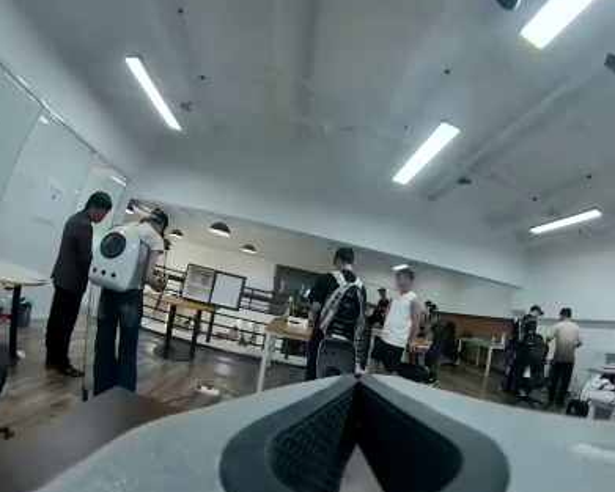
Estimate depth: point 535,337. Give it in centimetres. Depth: 226.0 cm.
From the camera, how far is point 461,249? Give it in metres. 3.982 m from the camera.
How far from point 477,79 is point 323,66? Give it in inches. 70.3 in
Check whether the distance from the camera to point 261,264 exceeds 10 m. No
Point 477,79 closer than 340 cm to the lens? Yes
